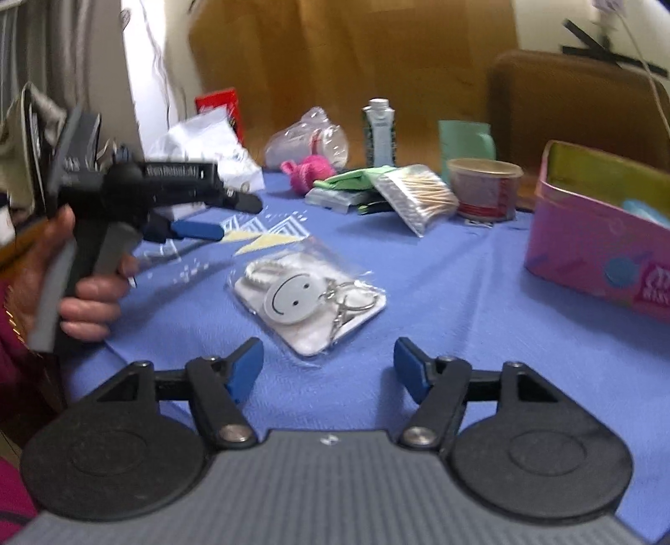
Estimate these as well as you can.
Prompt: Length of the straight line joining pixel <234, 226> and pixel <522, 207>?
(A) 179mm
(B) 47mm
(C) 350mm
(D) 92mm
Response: C

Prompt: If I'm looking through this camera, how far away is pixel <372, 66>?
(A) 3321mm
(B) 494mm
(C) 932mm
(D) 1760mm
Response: B

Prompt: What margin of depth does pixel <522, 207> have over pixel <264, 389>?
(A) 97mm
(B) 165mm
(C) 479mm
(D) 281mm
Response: B

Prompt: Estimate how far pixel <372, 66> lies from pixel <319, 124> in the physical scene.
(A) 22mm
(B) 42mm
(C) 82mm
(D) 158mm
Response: D

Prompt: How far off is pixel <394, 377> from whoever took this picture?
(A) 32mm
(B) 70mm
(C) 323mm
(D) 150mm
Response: D

